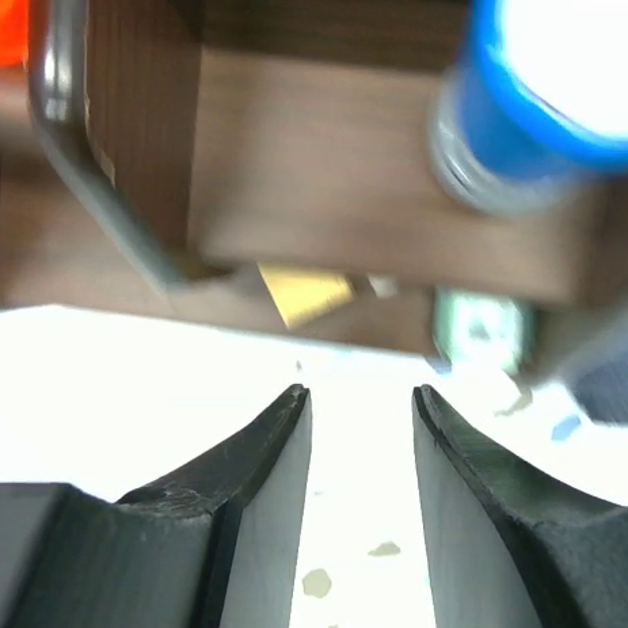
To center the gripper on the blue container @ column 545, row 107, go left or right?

right

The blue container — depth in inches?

2.2

